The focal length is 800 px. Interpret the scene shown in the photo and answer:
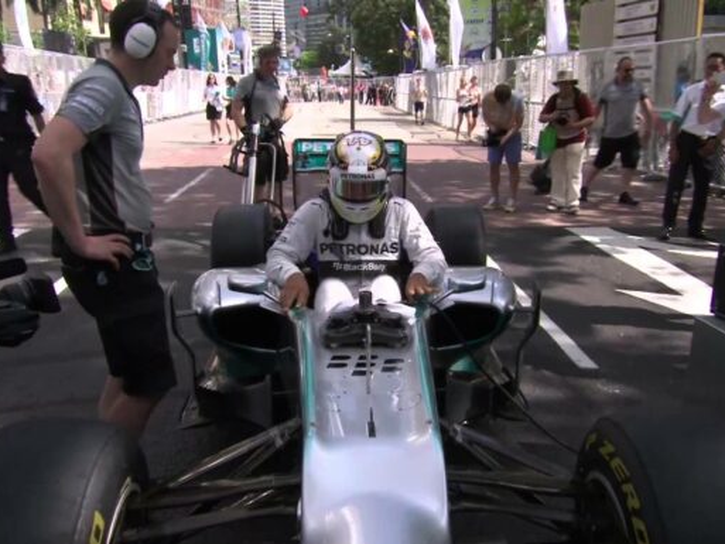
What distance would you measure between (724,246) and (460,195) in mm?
8319

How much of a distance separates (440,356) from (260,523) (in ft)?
3.36

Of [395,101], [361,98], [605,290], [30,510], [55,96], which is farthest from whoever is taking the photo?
[361,98]

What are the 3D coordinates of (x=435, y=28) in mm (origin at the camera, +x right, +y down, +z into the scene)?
(6380, -21086, 69273)

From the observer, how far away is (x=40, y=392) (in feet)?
14.7

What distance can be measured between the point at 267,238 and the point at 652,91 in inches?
449

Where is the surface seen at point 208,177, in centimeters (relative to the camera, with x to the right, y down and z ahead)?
(-263, -162, 1377)

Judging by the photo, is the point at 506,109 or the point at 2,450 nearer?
the point at 2,450

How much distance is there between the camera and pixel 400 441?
2279mm

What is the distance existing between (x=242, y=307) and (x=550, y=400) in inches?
74.0

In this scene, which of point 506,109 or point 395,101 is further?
point 395,101

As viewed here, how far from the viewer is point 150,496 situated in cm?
231

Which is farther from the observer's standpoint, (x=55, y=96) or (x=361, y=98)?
(x=361, y=98)

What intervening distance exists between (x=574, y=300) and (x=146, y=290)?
4206 mm

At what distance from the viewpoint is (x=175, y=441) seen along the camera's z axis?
3.89 metres

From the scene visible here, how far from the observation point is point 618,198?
11.2 meters

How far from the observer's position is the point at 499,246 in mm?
8148

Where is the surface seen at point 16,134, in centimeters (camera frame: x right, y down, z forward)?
(-305, -121, 715)

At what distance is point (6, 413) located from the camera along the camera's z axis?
13.8 feet

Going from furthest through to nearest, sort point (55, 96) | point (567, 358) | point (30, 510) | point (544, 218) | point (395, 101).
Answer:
point (395, 101)
point (55, 96)
point (544, 218)
point (567, 358)
point (30, 510)

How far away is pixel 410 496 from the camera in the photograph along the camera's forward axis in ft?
6.75

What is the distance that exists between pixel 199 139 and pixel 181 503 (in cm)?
2110

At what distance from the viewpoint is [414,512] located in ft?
6.63
